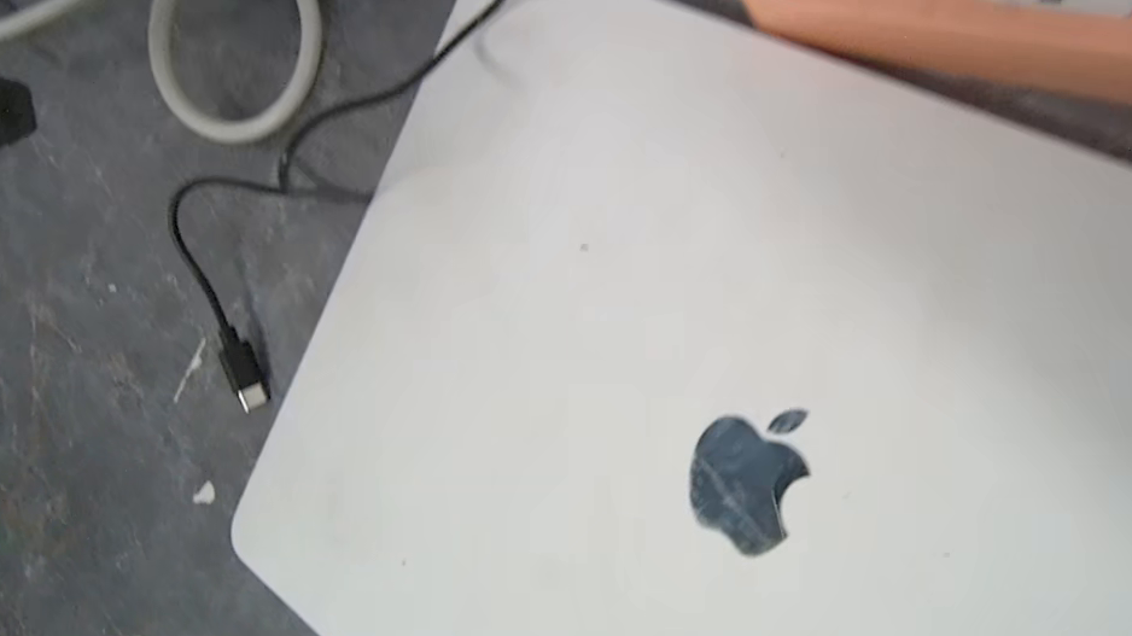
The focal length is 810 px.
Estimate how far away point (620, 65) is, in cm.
24.5
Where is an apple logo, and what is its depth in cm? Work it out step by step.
Position in the image: (744, 467)
Edge pixels: (717, 530), (769, 441)
Apparent size = √((769 − 717)² + (530 − 441)²) = 103 px
True size ≈ 2.6 cm
Depth = focal length × true size / apparent size = 810 × 2.6 / 103 = 20.4 cm
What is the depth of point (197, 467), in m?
0.30
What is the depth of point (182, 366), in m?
0.31
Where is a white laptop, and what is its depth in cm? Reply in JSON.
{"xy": [1107, 418], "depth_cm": 18.2}
